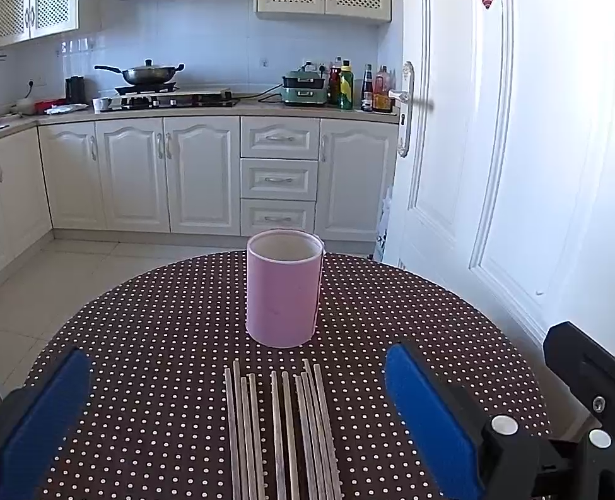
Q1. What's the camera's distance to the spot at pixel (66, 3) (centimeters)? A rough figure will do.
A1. The spot at pixel (66, 3) sits about 154 cm away.

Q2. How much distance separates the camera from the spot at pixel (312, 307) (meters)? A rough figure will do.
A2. The camera is 0.39 m from the spot at pixel (312, 307).

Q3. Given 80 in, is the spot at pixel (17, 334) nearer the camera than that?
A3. yes

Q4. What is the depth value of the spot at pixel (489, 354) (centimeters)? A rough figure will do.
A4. It's 41 cm away.

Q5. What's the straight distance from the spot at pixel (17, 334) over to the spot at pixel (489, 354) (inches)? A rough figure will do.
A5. Around 63 in, point to point.

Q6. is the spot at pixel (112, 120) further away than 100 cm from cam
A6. yes

